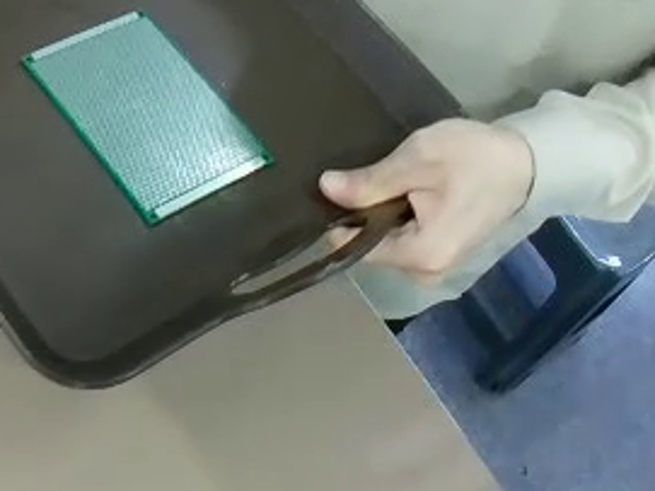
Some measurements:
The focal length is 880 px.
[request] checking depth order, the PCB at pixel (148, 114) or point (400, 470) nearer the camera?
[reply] the PCB at pixel (148, 114)
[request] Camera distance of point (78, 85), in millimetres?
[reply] Depth: 452 mm.
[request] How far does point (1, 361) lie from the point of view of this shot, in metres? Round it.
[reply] It's 0.57 m away.
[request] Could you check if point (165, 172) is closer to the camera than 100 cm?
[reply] yes
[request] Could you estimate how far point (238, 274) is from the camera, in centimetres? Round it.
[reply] Estimated at 43 cm.
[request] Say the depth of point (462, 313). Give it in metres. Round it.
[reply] 1.80 m, roughly.
